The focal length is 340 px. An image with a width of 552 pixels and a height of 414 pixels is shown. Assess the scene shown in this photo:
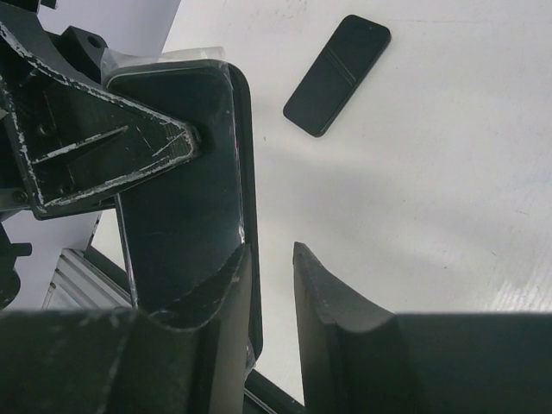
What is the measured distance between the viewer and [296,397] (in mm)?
367

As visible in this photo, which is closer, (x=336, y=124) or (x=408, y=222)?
(x=408, y=222)

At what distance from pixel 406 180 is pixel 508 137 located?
0.309 feet

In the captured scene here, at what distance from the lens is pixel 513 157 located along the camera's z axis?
298mm

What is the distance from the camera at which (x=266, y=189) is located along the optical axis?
0.426 m

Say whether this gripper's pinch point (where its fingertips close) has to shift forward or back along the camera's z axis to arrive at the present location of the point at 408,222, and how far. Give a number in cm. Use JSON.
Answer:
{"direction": "forward", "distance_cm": 18.5}

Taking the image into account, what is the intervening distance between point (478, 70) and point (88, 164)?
0.349 metres

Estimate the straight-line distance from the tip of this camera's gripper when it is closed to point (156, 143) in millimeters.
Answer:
66

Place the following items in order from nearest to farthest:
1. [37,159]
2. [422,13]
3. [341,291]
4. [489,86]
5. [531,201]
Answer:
[341,291] < [37,159] < [531,201] < [489,86] < [422,13]

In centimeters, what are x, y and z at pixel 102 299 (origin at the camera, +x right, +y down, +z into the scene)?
(-29.2, 14.7, 55.9)

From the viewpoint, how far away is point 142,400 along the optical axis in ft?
0.125

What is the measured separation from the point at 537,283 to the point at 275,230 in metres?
0.259

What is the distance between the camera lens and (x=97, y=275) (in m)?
0.579

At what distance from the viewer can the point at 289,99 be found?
1.381 feet

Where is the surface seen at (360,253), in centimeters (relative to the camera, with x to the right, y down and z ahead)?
(8.9, 4.4, 35.4)

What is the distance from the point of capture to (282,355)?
383 millimetres

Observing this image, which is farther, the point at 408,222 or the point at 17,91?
the point at 408,222

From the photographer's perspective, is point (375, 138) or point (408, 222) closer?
point (408, 222)

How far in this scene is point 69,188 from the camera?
0.484 feet

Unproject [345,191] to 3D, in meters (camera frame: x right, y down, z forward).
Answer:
(0.076, -0.022, 0.373)

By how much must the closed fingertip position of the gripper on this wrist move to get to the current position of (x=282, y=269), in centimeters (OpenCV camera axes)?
(0.8, 5.1, 24.9)

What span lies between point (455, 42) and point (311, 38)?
0.558 ft

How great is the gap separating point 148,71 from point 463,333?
0.136 meters

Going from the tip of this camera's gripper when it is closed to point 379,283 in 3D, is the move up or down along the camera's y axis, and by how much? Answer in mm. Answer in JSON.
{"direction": "down", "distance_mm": 55}

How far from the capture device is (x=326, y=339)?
6.1 centimetres

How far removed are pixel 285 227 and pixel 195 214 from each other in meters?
0.267

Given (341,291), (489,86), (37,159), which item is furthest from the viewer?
(489,86)
